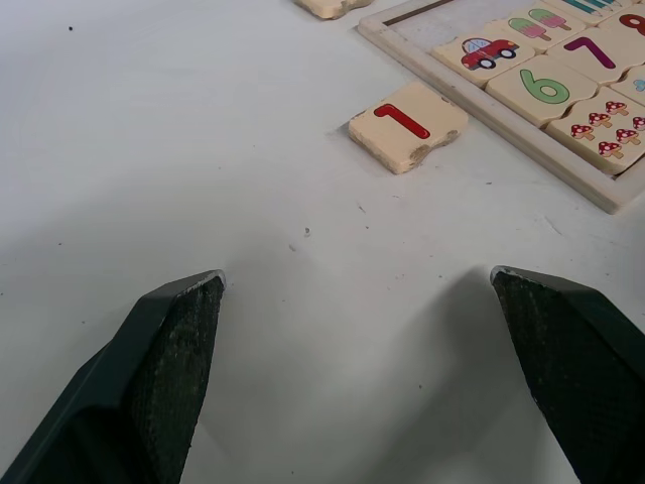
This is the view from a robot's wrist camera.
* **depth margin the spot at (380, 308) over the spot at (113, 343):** 3.9 cm.
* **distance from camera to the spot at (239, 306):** 10.0 cm.
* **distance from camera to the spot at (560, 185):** 12.6 cm.
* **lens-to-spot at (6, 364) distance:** 9.0 cm.
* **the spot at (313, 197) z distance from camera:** 12.1 cm.
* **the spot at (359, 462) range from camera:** 8.2 cm.
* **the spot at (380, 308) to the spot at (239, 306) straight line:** 3.6 cm.
